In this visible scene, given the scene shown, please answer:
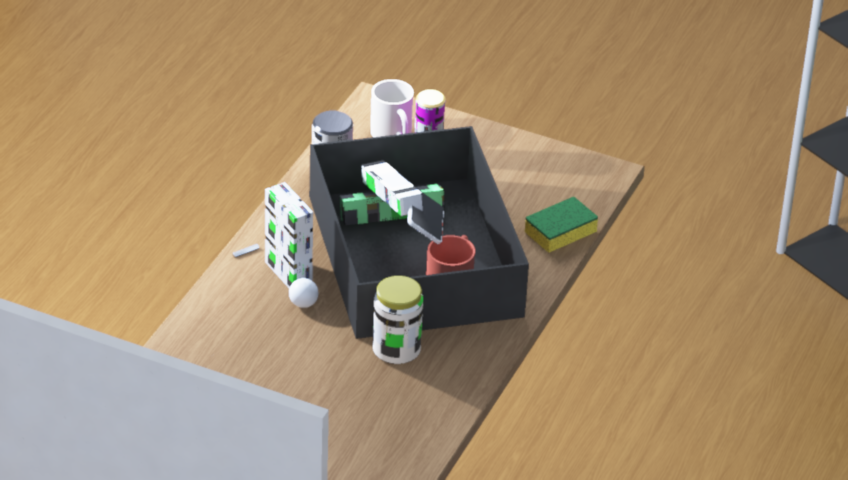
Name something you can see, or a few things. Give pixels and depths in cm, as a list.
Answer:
- sponge (561, 224): 500.6 cm
- jar (397, 320): 468.3 cm

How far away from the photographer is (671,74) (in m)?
7.018

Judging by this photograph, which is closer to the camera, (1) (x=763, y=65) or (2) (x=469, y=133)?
(2) (x=469, y=133)

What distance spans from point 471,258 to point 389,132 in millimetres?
475

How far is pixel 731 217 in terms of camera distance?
657.8 cm

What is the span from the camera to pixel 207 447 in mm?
4014

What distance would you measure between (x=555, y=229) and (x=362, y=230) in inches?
13.60

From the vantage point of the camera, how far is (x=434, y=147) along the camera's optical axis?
508.8 cm

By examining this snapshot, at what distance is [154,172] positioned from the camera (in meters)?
6.630

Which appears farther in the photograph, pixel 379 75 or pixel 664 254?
pixel 379 75

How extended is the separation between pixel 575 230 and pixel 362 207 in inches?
15.06

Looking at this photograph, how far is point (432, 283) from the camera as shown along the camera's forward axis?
4.759 meters

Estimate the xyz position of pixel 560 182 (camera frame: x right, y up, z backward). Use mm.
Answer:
(251, 106, -5159)

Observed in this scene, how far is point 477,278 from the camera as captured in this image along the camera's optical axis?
477.6cm

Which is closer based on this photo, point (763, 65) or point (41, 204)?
point (41, 204)

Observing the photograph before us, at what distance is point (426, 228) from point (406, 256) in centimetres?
14.5

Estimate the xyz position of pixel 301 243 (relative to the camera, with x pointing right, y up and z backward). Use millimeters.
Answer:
(-211, -6, -4827)

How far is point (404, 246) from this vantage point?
4.993m
